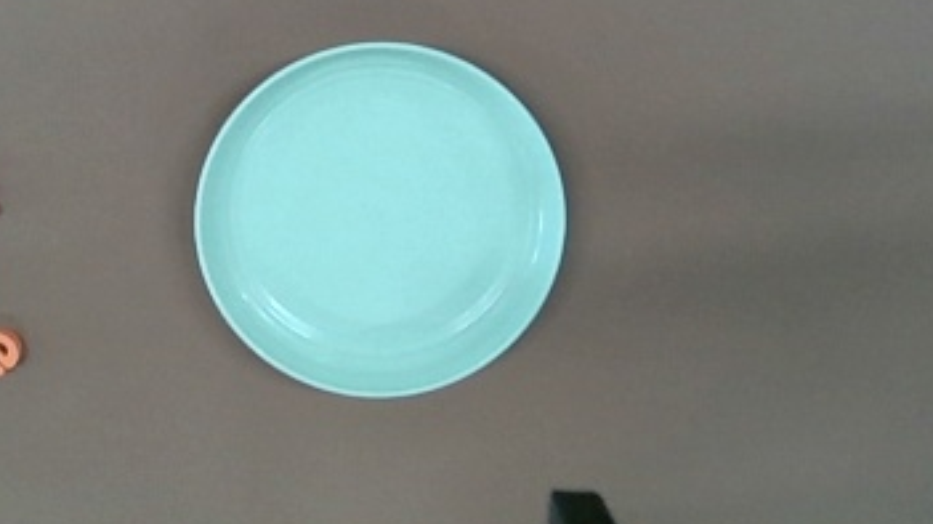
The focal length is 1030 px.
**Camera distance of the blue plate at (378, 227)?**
The depth is 57.3 cm.

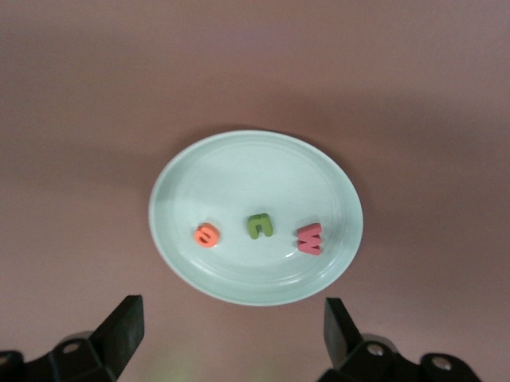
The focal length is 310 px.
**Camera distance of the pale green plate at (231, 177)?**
The depth is 28.6 cm.

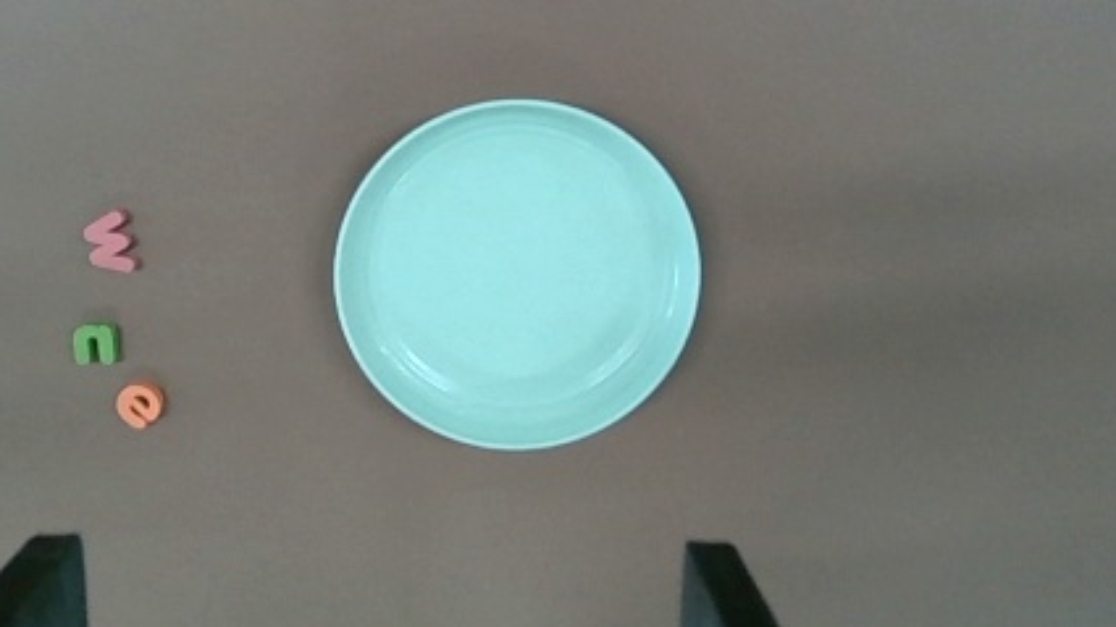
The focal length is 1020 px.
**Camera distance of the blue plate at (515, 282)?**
The depth is 57.2 cm.

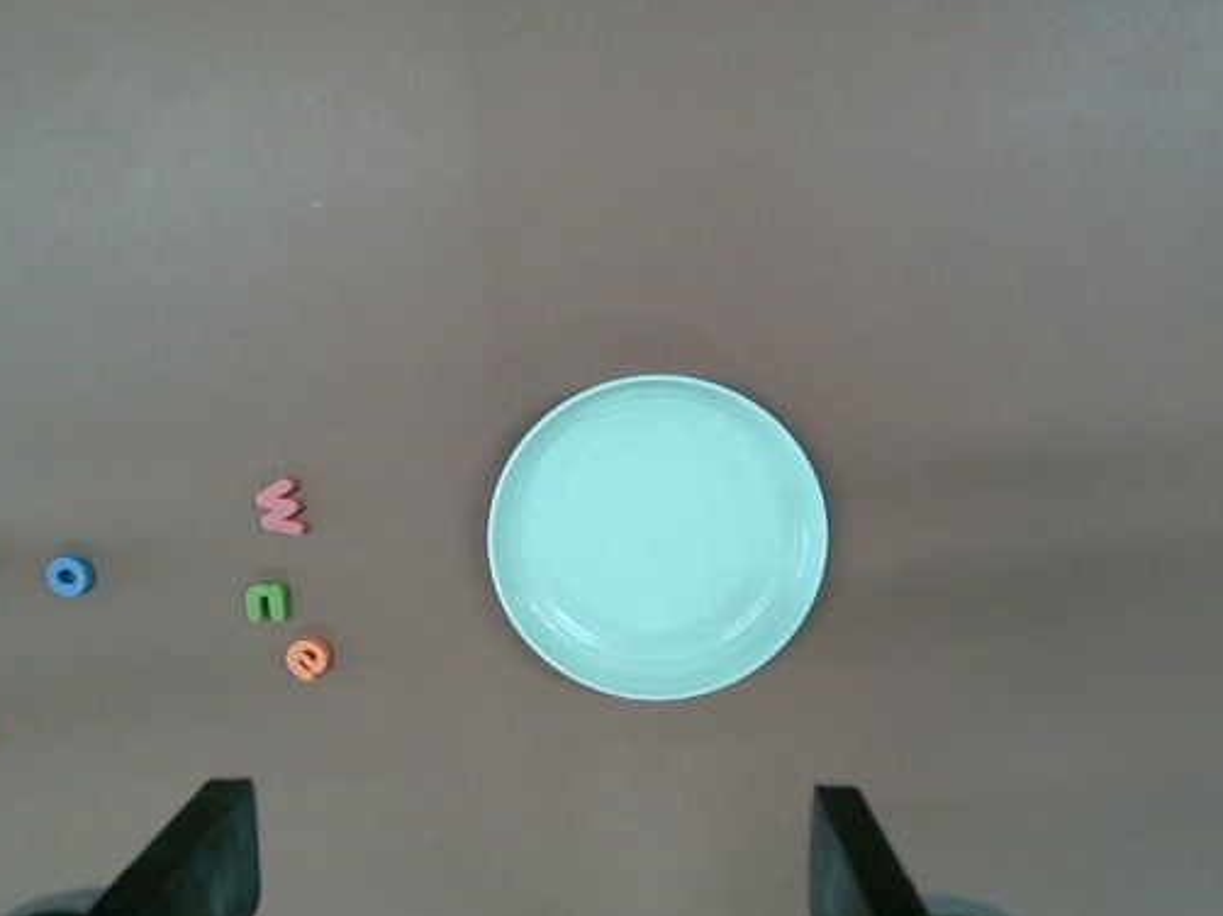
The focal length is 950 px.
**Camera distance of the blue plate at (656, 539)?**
The depth is 57.1 cm.

